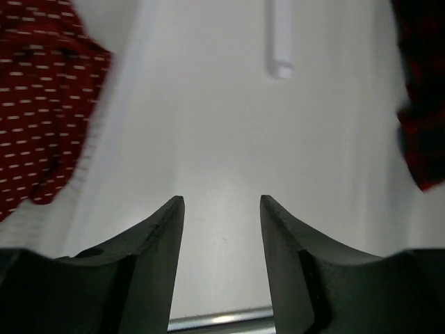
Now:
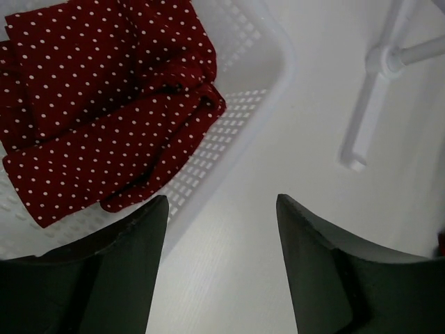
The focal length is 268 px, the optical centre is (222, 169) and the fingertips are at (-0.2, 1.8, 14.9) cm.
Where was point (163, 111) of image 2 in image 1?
[31, 80]
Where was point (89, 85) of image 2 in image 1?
out of view
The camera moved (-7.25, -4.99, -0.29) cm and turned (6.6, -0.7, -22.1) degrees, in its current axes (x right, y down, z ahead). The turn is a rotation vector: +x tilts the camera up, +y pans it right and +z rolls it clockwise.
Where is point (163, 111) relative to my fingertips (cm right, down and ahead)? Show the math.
In image 1: (31, 80)
Lens distortion: small
With the camera's turn undone = (31, 80) rotated by (-6.6, 0.7, 22.1) degrees = (83, 52)
Disparity in x = 83 - 163 = -80 px
Pixels from centre = 83 - 222 = -139 px
Depth = (focal length · move right - pixels from centre · move ahead) / disparity = (268 · (-7.25) - (-139) · (-0.29)) / (-80) = (-1943 - 40.31) / (-80) = -1983.31 / (-80) = 24.8 cm
Right of the camera ≈ -5.6 cm
Down from the camera ≈ -5.5 cm
Offset = (right, down, depth) - fingertips = (-5.6, -5.5, 24.8) - (-0.2, 1.8, 14.9) = (-5.4, -7.3, 9.9) cm
Is that point where the fingertips would close? no
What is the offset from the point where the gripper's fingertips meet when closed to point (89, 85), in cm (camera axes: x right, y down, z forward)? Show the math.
In image 1: out of view, so can't triangulate
Depth by eye ≈ 25.8 cm
Right of the camera ≈ -13.0 cm
Down from the camera ≈ -8.2 cm
Offset = (right, down, depth) - fingertips = (-13.0, -8.2, 25.8) - (-0.2, 1.8, 14.9) = (-12.8, -10.0, 10.9) cm
Is that point where the fingertips would close? no
